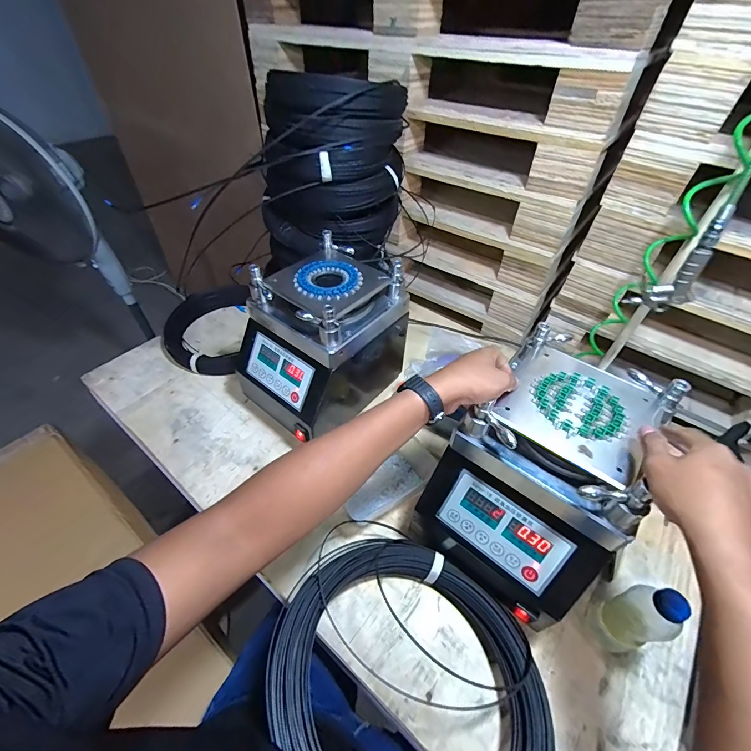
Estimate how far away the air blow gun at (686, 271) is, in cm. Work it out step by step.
Endpoints: (625, 304), (734, 204)
Physical size ≈ 23.5 cm
Apparent size = √((734 - 625)² + (304 - 204)²) = 148 px
Focal length ≈ 360 px
Distance = focal length · physical size / apparent size = 360 · 23.5 / 148 = 57.2 cm
